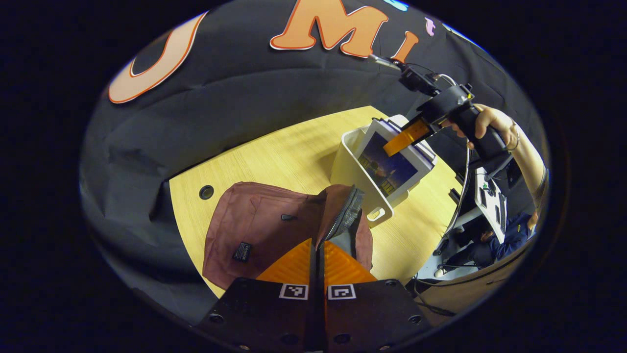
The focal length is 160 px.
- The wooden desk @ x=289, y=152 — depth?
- About 53.9 cm.
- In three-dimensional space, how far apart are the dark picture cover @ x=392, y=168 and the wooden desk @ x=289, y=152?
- About 35.4 cm.
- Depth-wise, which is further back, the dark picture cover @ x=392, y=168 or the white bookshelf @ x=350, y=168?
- The white bookshelf.
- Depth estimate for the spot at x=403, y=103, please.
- About 96.0 cm.
